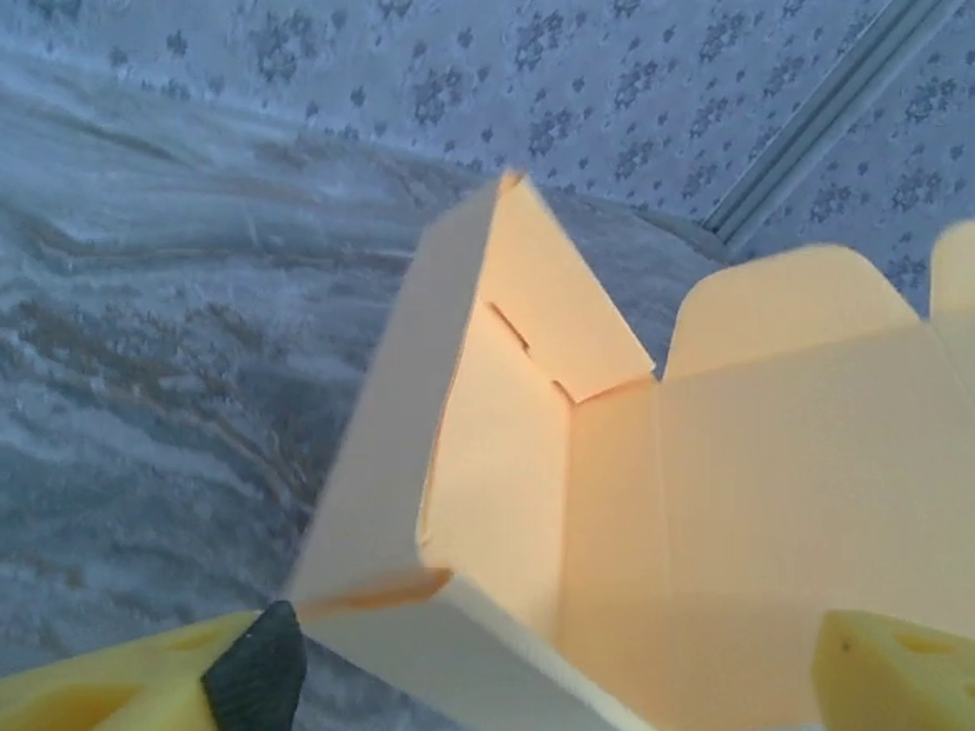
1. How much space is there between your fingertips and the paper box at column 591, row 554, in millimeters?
131
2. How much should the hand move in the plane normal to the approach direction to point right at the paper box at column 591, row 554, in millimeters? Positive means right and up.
(14, -71)
